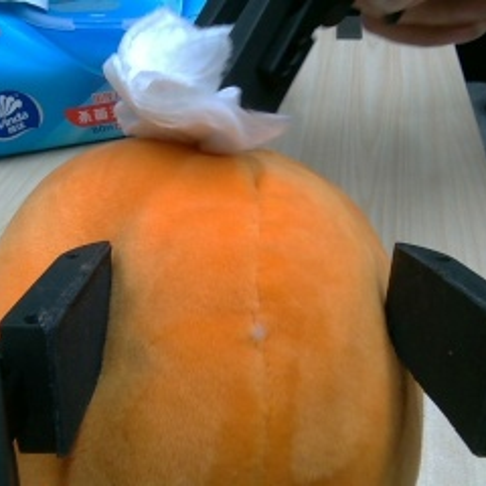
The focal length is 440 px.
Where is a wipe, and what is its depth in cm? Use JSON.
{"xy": [167, 65], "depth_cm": 10.7}
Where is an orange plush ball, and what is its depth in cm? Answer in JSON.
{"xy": [258, 391], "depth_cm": 7.4}
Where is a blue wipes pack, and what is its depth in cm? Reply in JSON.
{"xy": [21, 53], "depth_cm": 24.5}
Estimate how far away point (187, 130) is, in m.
0.099
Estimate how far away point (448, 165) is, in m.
0.254
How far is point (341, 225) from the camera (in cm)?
9.8
